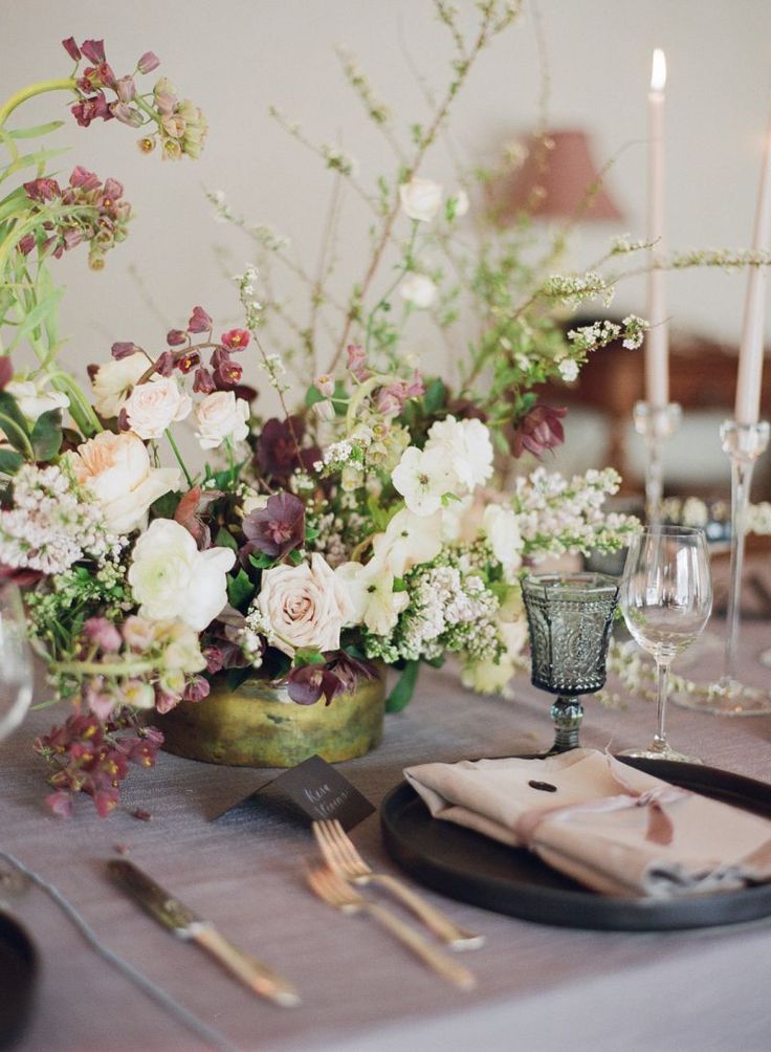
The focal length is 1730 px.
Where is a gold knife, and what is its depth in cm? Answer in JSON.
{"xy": [200, 935], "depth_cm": 107.0}
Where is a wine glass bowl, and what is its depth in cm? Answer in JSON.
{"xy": [666, 606], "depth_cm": 136.0}
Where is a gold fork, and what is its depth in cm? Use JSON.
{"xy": [364, 875], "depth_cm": 115.2}
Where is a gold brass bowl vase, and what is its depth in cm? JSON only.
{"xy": [274, 725], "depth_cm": 135.6}
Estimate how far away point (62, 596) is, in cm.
127.8
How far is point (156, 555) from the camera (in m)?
1.266
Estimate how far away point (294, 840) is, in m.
1.221
